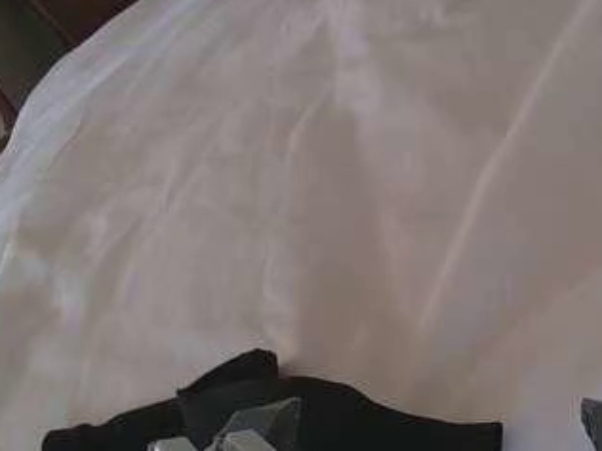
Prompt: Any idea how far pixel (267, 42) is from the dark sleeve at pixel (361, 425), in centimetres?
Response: About 53.1cm.

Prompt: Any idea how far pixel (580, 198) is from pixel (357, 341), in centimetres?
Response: About 12.3cm.

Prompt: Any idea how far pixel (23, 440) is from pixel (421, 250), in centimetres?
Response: About 28.0cm.

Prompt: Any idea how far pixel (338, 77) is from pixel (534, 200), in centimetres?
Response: About 26.1cm.

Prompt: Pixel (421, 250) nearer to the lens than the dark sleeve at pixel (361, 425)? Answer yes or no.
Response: No.

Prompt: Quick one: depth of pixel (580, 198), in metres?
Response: About 0.319m.

